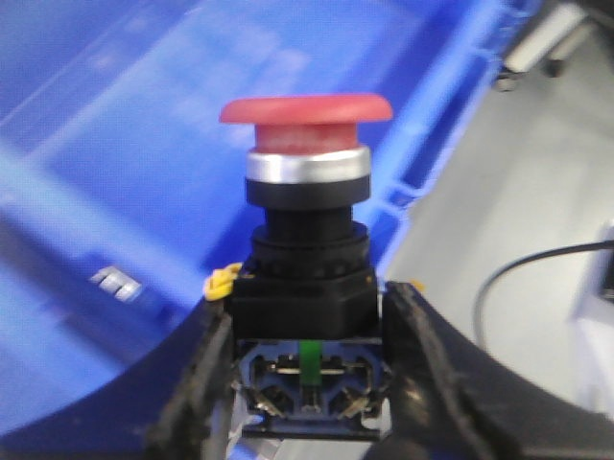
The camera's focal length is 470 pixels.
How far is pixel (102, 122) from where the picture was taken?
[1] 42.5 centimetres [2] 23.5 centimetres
[1] 42.5 centimetres
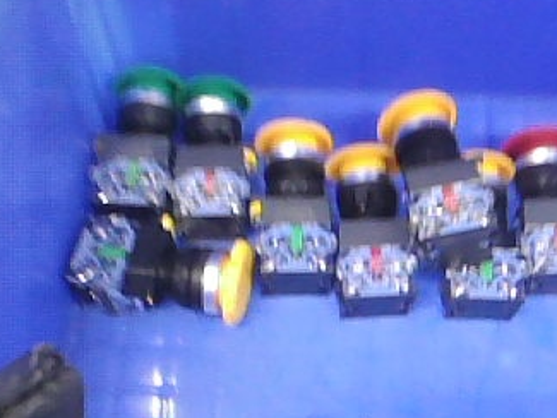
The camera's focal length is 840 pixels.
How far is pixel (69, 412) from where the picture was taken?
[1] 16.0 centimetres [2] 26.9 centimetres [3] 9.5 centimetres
[3] 9.5 centimetres
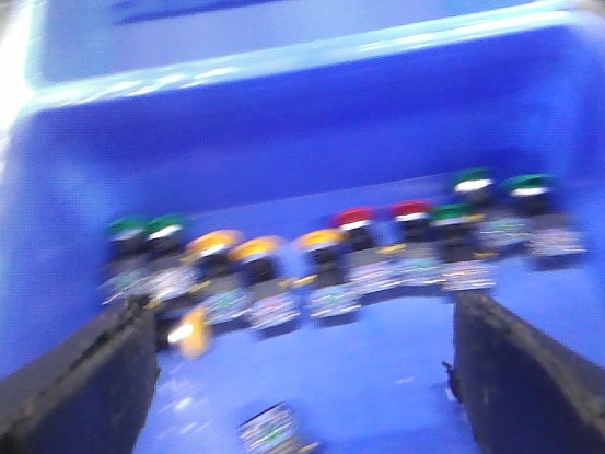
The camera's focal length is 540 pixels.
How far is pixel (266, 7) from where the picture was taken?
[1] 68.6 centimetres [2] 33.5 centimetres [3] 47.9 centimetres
[1] 68.6 centimetres
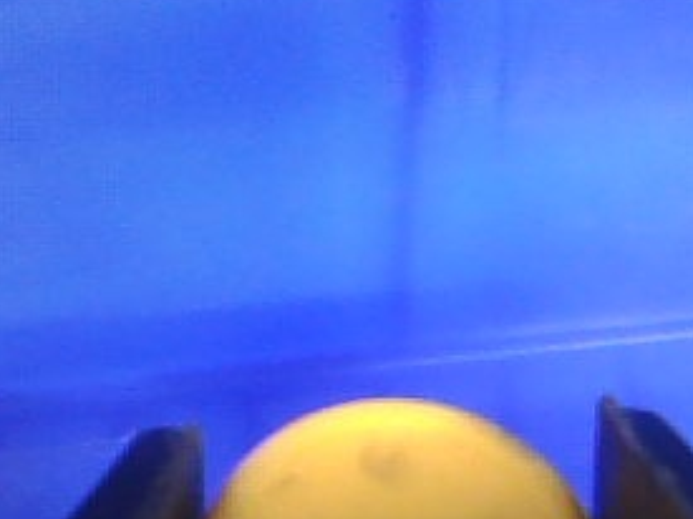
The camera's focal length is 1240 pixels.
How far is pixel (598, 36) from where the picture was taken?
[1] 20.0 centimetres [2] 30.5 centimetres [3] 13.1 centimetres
[3] 13.1 centimetres
